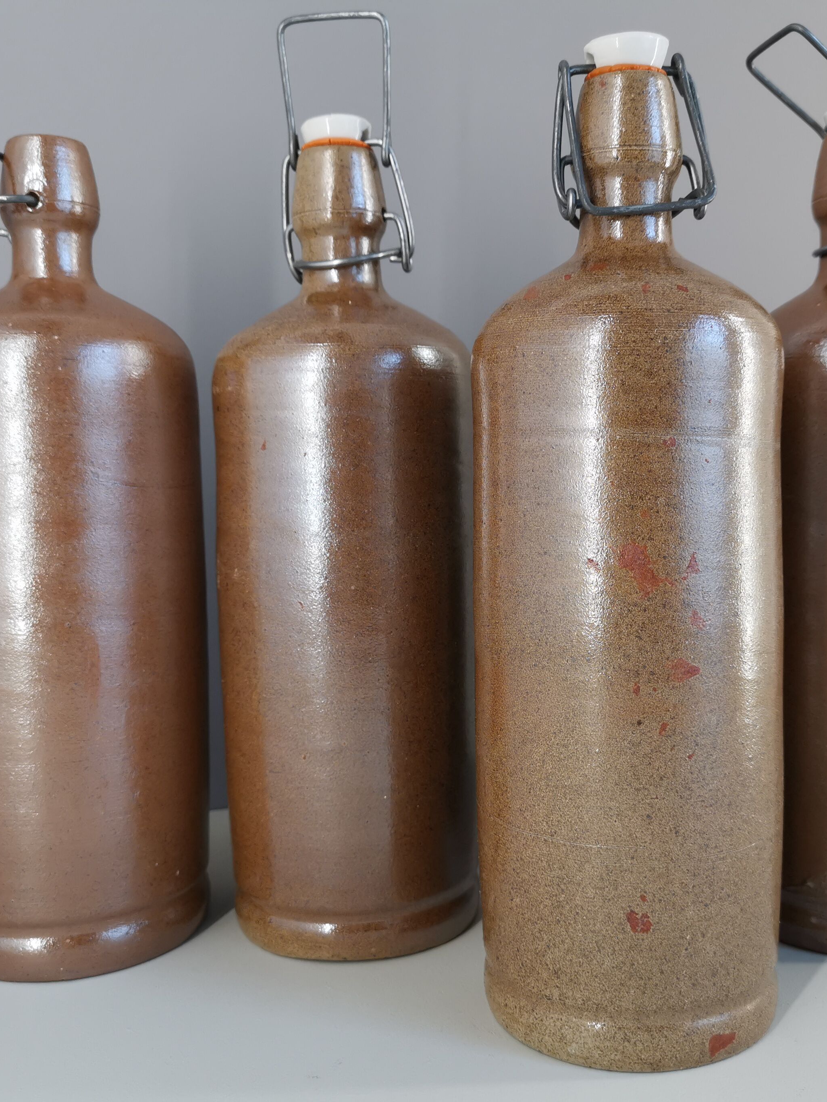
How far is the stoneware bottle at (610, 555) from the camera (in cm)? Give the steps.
Edge pixels: (629, 32), (623, 1072)
Physical size ≈ 30.3 cm
Size in pixels = sqrt((629 - 623)^2 + (1072 - 32)^2) = 1040 px
Focal length ≈ 1150 px
Distance = focal length * physical size / size in pixels = 1150 * 30.3 / 1040 = 33.5 cm
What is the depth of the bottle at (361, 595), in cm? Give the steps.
Edge pixels: (335, 137), (351, 958)
Physical size ≈ 29.0 cm
Size in pixels = sqrt((351 - 335)^2 + (958 - 137)^2) = 821 px
Distance = focal length * physical size / size in pixels = 1150 * 29.0 / 821 = 40.6 cm
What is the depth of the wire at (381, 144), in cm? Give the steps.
Edge pixels: (327, 13), (348, 266)
Physical size ≈ 8.7 cm
Size in pixels = sqrt((348 - 327)^2 + (266 - 13)^2) = 254 px
Distance = focal length * physical size / size in pixels = 1150 * 8.7 / 254 = 39.4 cm
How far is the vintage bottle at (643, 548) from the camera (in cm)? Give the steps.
Edge pixels: (630, 32), (623, 1071)
Physical size ≈ 30.3 cm
Size in pixels = sqrt((630 - 623)^2 + (1071 - 32)^2) = 1039 px
Distance = focal length * physical size / size in pixels = 1150 * 30.3 / 1039 = 33.5 cm
